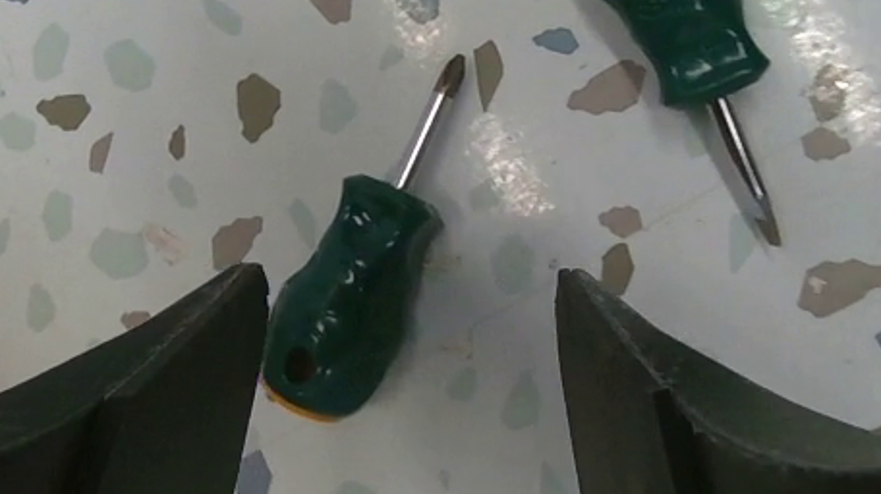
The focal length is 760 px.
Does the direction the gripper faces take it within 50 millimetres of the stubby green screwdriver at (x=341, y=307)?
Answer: Yep.
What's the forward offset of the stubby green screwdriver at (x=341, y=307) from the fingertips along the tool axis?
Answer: Around 13 millimetres.
